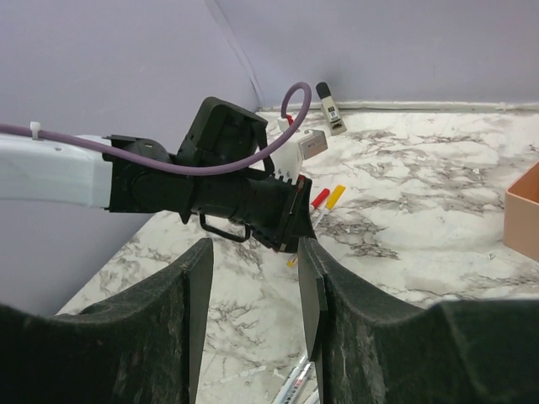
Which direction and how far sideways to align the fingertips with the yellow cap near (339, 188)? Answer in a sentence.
I'd say 5 inches right.
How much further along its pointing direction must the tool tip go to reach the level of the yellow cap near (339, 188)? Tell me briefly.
12 inches ahead.
